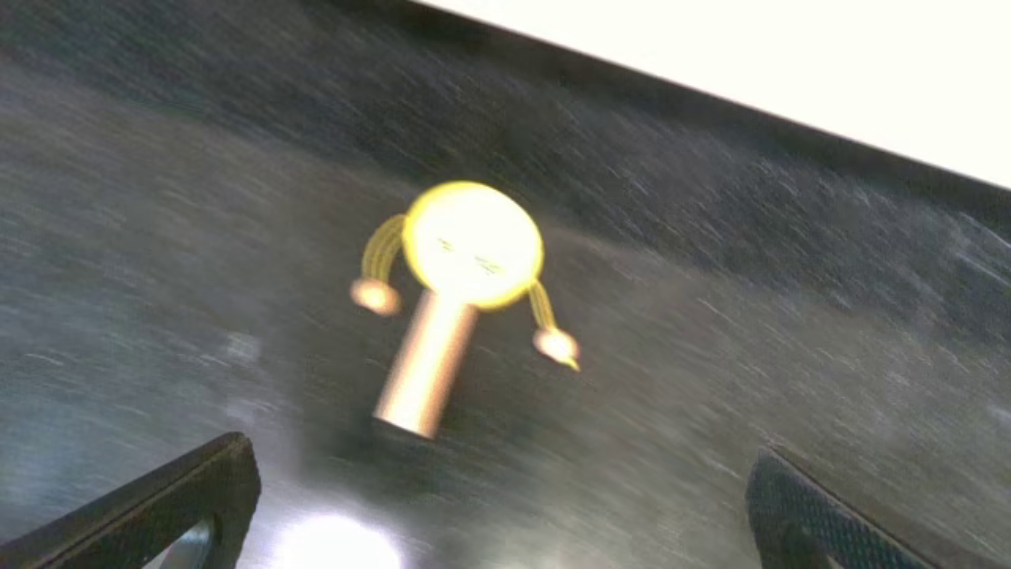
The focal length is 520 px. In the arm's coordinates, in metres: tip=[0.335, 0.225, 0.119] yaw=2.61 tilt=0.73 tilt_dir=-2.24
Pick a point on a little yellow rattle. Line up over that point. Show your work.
Little yellow rattle: pixel (451, 301)
Going straight down, the gripper lands at: (470, 426)
Gap right in the picture: about -0.010 m
Gap up in the picture: about 0.047 m
Picture right, in the arm's axes = (cos(yaw), sin(yaw)) = (cos(2.61), sin(2.61)) = (-0.862, 0.507)
Picture up, in the arm's axes = (-sin(yaw), cos(yaw)) = (-0.507, -0.862)
Move = gap right * picture right + gap up * picture up = -0.010 * (-0.862, 0.507) + 0.047 * (-0.507, -0.862) = (-0.015, -0.046) m
Goal = tip + move = (0.335, 0.225) + (-0.015, -0.046) = (0.320, 0.179) m
Length of the move = sqrt((-0.015)^2 + (-0.046)^2) = 0.048 m
Already lined up (within 0.02 m)? 0.048 >= 0.02, so no
